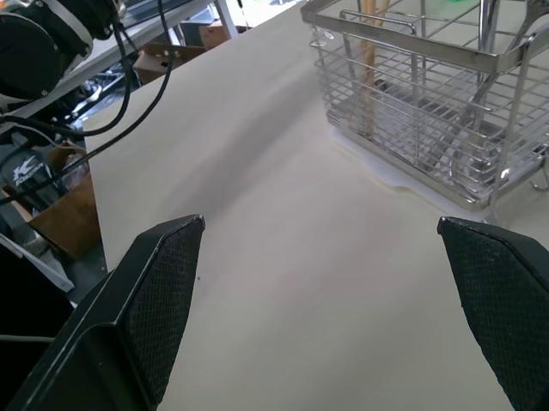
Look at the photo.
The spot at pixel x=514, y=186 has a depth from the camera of 27.6cm.
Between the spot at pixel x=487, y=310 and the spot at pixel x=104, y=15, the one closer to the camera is the spot at pixel x=487, y=310.
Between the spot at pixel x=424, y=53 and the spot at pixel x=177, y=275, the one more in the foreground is the spot at pixel x=177, y=275.
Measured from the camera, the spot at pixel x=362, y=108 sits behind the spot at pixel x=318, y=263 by 5.6cm.
